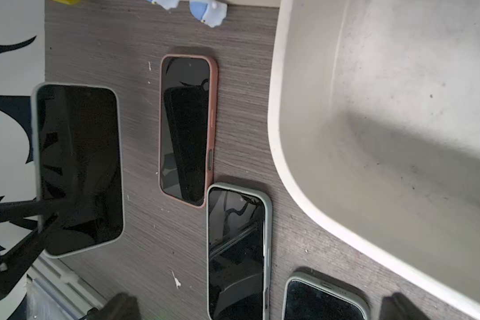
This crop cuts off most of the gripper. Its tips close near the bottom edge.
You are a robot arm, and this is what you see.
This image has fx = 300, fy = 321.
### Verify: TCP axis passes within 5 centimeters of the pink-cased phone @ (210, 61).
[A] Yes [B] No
[B] No

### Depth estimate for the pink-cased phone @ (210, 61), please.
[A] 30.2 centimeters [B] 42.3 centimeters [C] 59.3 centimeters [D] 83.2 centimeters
[A] 30.2 centimeters

